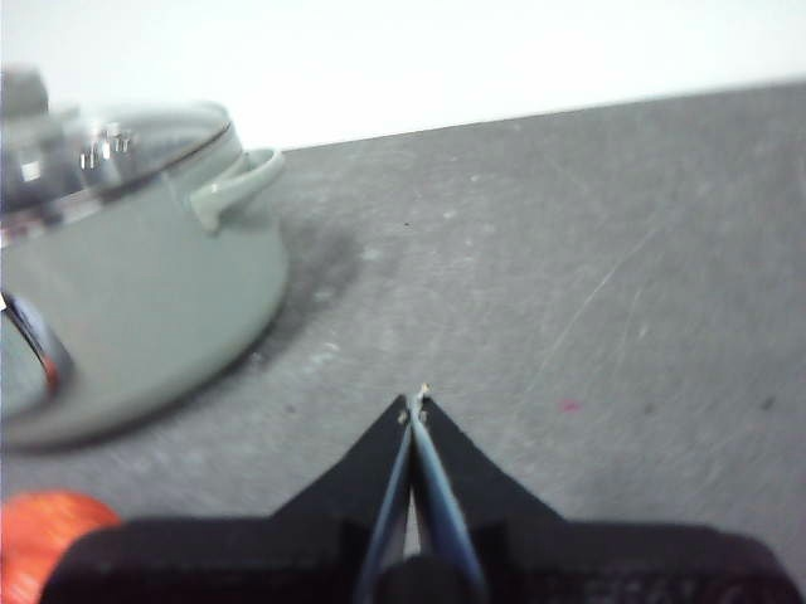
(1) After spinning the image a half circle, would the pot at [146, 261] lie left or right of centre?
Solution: right
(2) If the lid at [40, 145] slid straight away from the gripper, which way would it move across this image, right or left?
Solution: left
